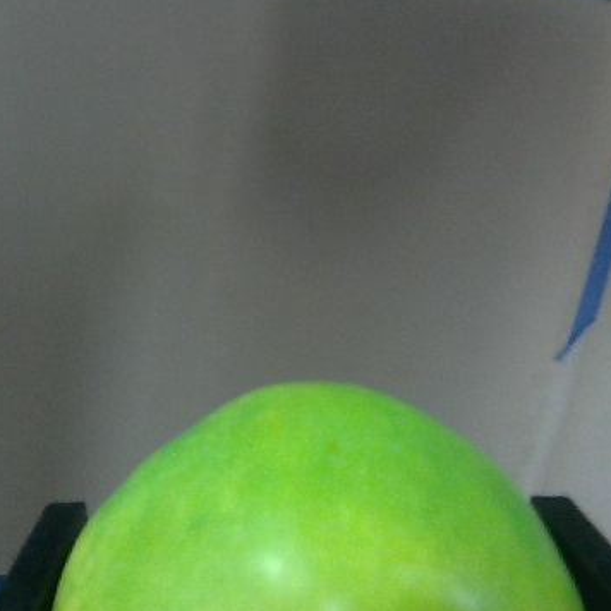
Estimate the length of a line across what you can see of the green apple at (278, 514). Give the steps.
Physical size ~ 8.0 cm
Edge pixels: (96, 514), (534, 514)
Apparent size = 534 - 96 = 438 px
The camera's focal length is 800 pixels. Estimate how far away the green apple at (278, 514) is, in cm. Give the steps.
Depth = focal length * physical size / apparent size = 800 * 8.0 / 438 = 14.6 cm
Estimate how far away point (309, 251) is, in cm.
27.6
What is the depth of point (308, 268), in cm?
27.7
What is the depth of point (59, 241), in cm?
25.5
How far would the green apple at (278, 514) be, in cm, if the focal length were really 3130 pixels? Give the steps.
Depth = focal length * physical size / apparent size = 3130 * 8.0 / 438 = 57.2 cm
